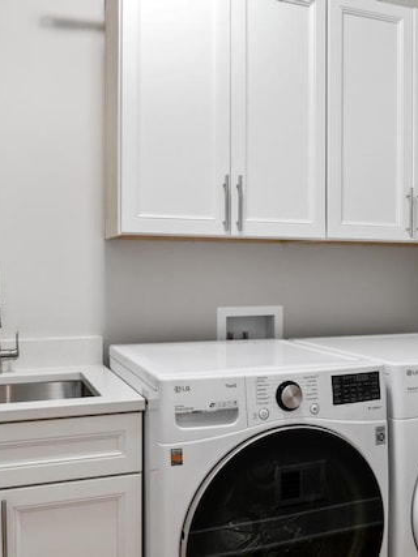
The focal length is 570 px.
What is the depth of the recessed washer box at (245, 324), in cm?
224.6
